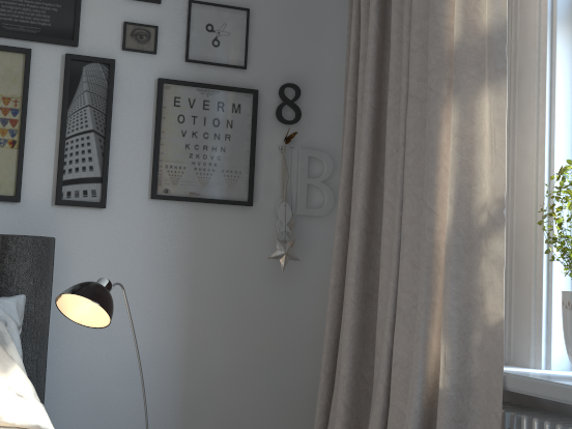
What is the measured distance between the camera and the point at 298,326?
3.29m

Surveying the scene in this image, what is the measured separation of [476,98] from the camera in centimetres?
245

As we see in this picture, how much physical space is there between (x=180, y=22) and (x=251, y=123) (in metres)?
0.43

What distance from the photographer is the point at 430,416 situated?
2.51 meters

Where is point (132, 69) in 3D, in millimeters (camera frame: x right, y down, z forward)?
(-524, -492, 3092)

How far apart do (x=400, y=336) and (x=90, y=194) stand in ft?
3.67

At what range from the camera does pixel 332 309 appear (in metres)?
2.99

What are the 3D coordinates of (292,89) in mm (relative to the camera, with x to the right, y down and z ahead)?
(24, -453, 3317)

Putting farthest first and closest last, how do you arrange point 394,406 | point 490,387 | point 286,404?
point 286,404 > point 394,406 > point 490,387

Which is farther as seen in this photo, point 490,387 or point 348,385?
point 348,385

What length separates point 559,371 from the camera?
7.98ft

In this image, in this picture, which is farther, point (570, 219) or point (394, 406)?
point (394, 406)

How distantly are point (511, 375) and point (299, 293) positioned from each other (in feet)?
3.67

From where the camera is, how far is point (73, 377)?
9.76 ft

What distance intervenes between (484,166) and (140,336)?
1.31 meters

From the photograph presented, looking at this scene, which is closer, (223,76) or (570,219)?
(570,219)

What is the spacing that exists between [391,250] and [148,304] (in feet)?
2.83

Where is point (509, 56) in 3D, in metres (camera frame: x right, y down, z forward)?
(0.64, -0.46, 2.66)

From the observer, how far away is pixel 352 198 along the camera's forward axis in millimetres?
2982

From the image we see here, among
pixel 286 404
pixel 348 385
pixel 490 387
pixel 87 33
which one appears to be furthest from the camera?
pixel 286 404

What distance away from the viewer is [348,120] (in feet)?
9.98

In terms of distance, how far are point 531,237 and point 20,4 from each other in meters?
1.75

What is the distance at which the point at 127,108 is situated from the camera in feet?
10.1
